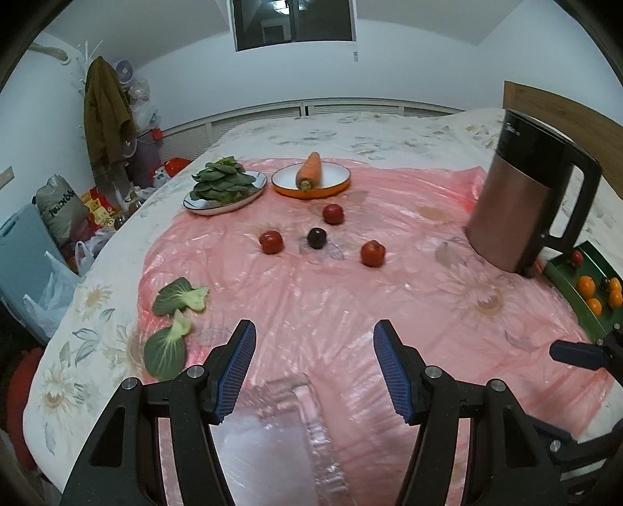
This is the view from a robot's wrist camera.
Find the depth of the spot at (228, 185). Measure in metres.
The spot at (228, 185) is at a depth of 0.414 m.
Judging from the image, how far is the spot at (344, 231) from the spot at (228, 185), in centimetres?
The distance separating the spot at (344, 231) and the spot at (228, 185) is roughly 23.4 cm.
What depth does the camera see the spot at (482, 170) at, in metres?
The range from the camera to the spot at (482, 170) is 0.393 m.
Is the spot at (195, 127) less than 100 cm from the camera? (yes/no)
No.
